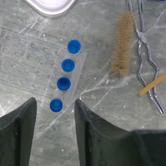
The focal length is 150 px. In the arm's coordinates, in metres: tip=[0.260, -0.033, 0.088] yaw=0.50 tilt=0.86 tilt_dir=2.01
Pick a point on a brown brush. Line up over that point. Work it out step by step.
Brown brush: pixel (122, 45)
Going straight down, the gripper lands at: (54, 93)
Error right in the image ≈ 0.094 m
Error up in the image ≈ 0.070 m
Image right, in the arm's axes = (cos(yaw), sin(yaw)) = (cos(0.50), sin(0.50)) = (0.878, 0.479)
Image up, in the arm's axes = (-sin(yaw), cos(yaw)) = (-0.479, 0.878)
Move = error right × image right + error up × image up = 0.094 × (0.878, 0.479) + 0.070 × (-0.479, 0.878) = (0.049, 0.106) m
New position = tip + move = (0.260, -0.033) + (0.049, 0.106) = (0.309, 0.073) m
Length of the move = √(0.049² + 0.106²) = 0.117 m
Already lined up (within 0.02 m)? 0.117 ≥ 0.02, so no
